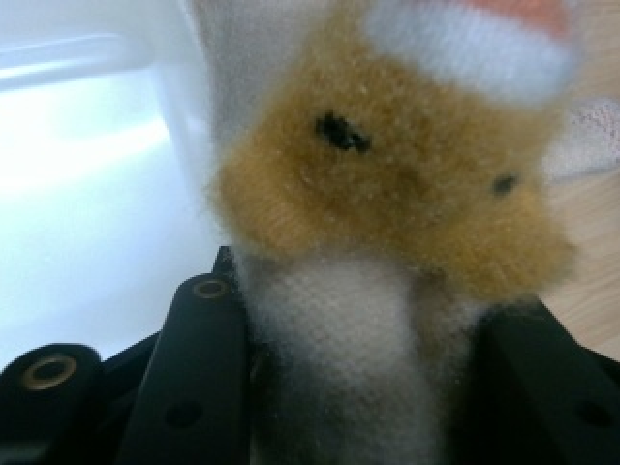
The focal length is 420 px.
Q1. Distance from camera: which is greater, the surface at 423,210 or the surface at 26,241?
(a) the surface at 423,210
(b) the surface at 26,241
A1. (b)

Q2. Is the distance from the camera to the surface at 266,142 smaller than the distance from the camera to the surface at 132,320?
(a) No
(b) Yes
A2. (b)

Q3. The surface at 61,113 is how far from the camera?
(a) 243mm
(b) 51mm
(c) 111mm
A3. (a)

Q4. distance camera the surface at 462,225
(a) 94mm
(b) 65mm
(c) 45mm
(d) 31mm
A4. (b)

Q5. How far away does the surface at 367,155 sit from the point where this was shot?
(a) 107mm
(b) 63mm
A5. (b)

